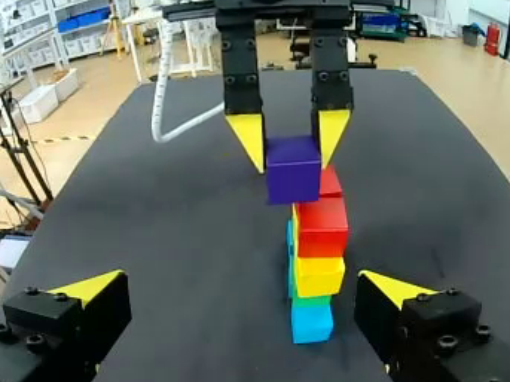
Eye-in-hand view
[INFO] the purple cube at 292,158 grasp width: 30mm
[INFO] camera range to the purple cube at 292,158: 178mm
